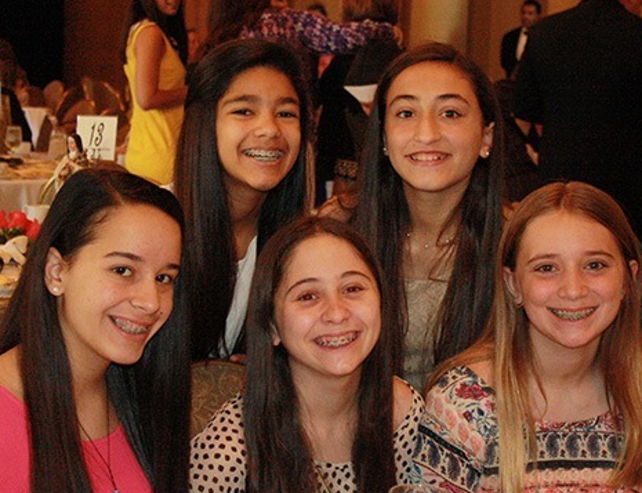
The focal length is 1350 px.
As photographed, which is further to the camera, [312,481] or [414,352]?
[414,352]

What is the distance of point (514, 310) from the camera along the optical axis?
2667mm

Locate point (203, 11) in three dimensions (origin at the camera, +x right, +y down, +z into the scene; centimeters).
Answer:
(-128, -256, 1478)

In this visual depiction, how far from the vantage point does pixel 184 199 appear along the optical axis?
3152mm

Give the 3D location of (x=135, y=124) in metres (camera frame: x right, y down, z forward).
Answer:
(-0.84, -0.55, 6.14)

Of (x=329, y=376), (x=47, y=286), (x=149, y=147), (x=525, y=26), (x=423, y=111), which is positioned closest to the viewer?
(x=47, y=286)

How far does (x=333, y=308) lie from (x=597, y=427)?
1.78 feet

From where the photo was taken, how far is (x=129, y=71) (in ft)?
20.3

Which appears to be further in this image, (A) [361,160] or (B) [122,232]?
(A) [361,160]

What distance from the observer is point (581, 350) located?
8.49 feet

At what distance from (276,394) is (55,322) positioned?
0.52 m

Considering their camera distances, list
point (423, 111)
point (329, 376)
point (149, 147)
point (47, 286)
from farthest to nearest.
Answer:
point (149, 147), point (423, 111), point (329, 376), point (47, 286)

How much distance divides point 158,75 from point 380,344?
3.67m

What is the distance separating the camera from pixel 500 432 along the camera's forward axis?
246 centimetres

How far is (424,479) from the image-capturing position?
8.12 feet

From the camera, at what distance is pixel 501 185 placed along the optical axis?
125 inches

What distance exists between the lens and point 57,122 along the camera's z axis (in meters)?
9.34

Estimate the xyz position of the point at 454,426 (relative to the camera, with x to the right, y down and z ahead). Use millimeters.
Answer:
(249, 334, 2499)

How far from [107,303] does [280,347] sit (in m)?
0.52

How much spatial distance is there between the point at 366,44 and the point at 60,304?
429 centimetres

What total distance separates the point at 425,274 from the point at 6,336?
49.7 inches

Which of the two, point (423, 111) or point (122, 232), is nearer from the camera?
point (122, 232)

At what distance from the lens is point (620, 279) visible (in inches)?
102
